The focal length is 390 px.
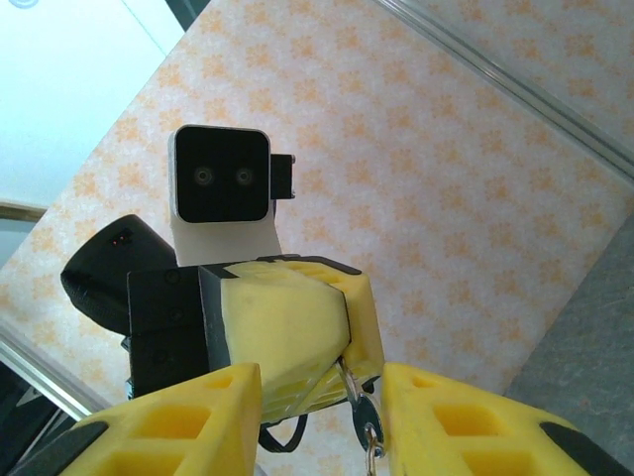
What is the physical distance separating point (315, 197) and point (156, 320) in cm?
63.9

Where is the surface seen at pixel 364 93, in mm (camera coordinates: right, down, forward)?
(88, -289, 793)

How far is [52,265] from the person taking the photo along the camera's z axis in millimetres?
781

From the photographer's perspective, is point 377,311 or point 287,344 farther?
point 377,311

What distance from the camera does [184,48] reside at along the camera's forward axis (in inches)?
31.69

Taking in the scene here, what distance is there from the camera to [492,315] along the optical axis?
0.765 m

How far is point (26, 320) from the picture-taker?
77.4cm

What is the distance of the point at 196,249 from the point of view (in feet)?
0.580

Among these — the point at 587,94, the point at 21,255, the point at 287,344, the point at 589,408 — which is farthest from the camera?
the point at 21,255

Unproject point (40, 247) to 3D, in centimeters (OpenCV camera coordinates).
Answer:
(-57.4, 2.6, 78.4)

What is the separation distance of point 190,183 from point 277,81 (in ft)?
2.293

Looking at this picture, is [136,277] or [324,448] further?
[324,448]

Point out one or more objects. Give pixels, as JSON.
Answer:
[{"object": "padlock", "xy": [365, 413]}]

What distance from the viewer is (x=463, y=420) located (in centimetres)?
7.2

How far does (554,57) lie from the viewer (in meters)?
0.677

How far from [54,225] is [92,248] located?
693 millimetres

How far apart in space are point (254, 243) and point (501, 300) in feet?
2.333

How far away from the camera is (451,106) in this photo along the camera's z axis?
2.590 ft
